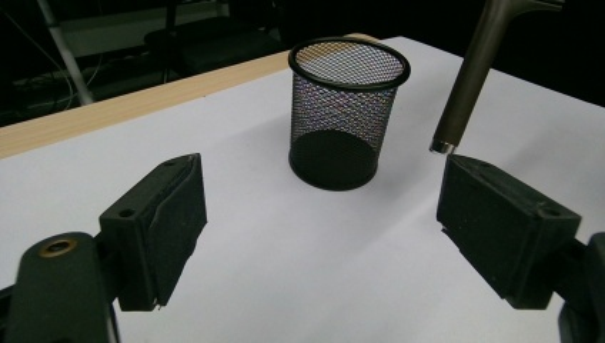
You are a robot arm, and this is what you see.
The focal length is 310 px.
Q1. The point at (328,212) or the point at (220,319), farther from camera?
A1. point at (328,212)

Q2. What is the depth value of the point at (323,105) in centimeters?
A2. 21.6

Q3. I'd like the distance from the camera to the point at (520,232). Answer in centimeters.
A3. 7.3

